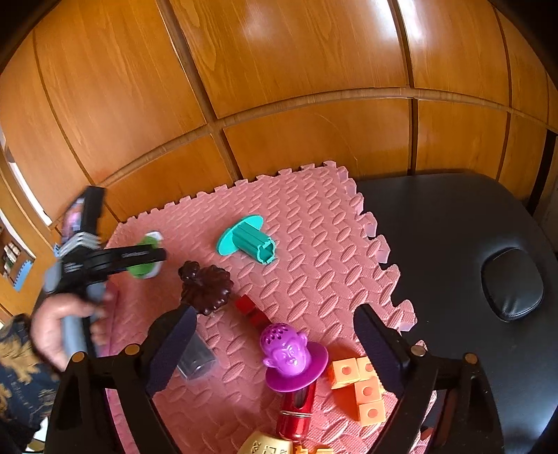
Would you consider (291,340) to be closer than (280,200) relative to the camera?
Yes

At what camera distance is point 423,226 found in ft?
0.882

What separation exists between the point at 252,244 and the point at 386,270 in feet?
0.525

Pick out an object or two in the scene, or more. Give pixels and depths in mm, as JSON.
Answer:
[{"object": "purple head-shaped toy", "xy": [289, 356], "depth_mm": 143}]

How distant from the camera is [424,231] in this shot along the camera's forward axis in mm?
262

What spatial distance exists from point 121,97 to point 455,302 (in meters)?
0.632

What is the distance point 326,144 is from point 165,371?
1.384ft

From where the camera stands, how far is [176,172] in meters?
0.415

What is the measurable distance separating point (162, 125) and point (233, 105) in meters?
0.149

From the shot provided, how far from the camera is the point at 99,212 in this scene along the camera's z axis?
17.8 cm

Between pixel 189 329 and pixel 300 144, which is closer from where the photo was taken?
pixel 189 329

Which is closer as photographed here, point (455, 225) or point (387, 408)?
point (387, 408)

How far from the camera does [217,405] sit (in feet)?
0.530

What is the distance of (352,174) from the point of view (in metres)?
0.424

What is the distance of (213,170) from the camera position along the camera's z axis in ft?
1.378

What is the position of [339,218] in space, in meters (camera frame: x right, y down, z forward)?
(0.090, -0.035, 0.290)

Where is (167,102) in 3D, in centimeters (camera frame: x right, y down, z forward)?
(-20.0, -26.5, 30.2)

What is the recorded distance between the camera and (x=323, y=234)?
278mm
